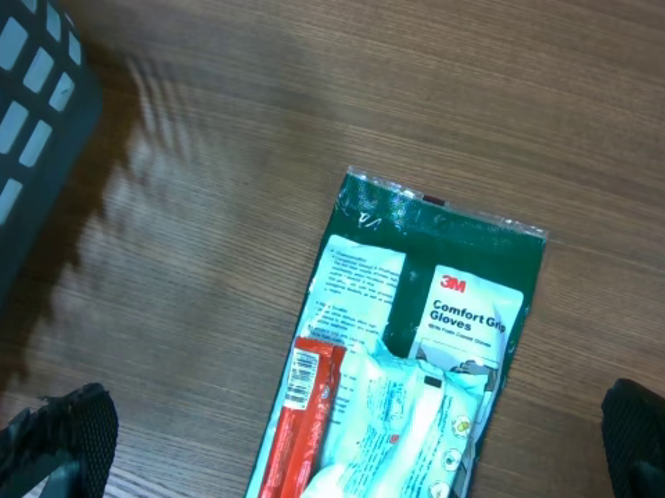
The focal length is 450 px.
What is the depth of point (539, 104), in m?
0.325
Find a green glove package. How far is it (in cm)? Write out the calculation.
Position in the image: (426, 278)
Edge pixels: (298, 323), (502, 388)
Apparent size = √((502 - 298)² + (388 - 323)²) = 214 px
Actual size ≈ 13.6 cm
Distance = focal length · actual size / apparent size = 450 · 13.6 / 214 = 28.6 cm
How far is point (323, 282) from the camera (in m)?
0.294
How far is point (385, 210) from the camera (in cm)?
30.6
